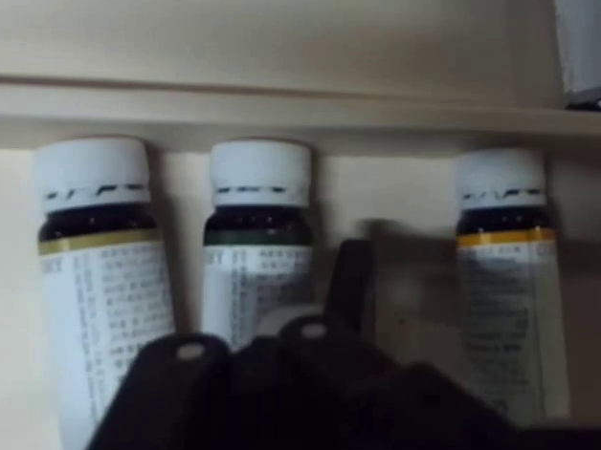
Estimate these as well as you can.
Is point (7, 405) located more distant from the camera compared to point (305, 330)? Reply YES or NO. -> YES
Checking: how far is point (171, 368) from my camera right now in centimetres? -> 11.0 centimeters
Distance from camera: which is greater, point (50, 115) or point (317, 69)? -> Point (317, 69)
